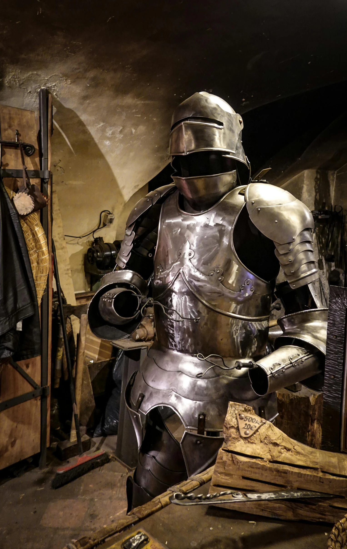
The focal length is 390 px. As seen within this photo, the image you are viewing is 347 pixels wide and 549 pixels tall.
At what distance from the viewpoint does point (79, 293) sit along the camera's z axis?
3.38 m

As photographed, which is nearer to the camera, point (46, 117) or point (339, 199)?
point (46, 117)

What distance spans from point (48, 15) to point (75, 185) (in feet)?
3.75

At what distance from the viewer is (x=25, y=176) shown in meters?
2.28

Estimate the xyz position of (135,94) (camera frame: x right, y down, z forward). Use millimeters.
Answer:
(-252, -1175, 2580)

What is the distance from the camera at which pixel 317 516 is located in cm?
97

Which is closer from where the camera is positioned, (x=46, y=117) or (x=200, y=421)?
(x=200, y=421)

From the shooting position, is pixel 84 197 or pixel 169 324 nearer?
pixel 169 324

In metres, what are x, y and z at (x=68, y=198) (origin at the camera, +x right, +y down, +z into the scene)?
(-0.80, -0.58, 3.01)

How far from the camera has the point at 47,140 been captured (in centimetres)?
239

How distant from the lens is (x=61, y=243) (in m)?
3.08

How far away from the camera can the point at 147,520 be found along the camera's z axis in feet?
3.15

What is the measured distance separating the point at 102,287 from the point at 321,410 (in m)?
1.45

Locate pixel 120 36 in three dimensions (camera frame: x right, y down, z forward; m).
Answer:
(-0.30, -1.34, 2.23)

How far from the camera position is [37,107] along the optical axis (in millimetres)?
2434

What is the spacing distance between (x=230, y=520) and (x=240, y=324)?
2.54 feet

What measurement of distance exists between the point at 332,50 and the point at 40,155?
220cm

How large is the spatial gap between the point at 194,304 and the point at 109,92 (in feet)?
5.28

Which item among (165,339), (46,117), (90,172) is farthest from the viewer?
(90,172)

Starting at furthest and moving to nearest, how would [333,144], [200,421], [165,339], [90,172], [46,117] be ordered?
[333,144] > [90,172] > [46,117] > [165,339] > [200,421]

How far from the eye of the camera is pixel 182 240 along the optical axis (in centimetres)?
173

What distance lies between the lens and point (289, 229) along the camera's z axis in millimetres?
1456

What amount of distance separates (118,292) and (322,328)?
863 mm
